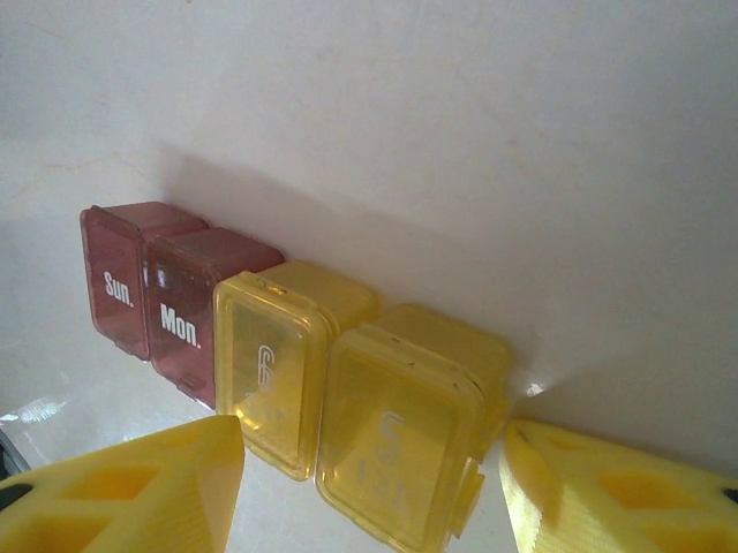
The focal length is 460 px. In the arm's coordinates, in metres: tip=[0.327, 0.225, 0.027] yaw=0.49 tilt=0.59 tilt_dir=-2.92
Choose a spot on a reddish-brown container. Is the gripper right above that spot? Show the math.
Reddish-brown container: at (117, 233)
Where the gripper would land: (373, 438)
Offset right in the picture ≈ -0.072 m
Offset up in the picture ≈ 0.036 m
Picture right, in the arm's axes = (cos(yaw), sin(yaw)) = (cos(0.49), sin(0.49)) = (0.882, 0.471)
Picture up, in the arm's axes = (-sin(yaw), cos(yaw)) = (-0.471, 0.882)
Move = offset right × picture right + offset up × picture up = -0.072 × (0.882, 0.471) + 0.036 × (-0.471, 0.882) = (-0.080, -0.002) m
New position = tip + move = (0.327, 0.225) + (-0.080, -0.002) = (0.247, 0.223) m
Distance to move = √((-0.080)² + (-0.002)²) = 0.080 m
Lined up (within 0.02 m)? 0.080 ≥ 0.02, so no
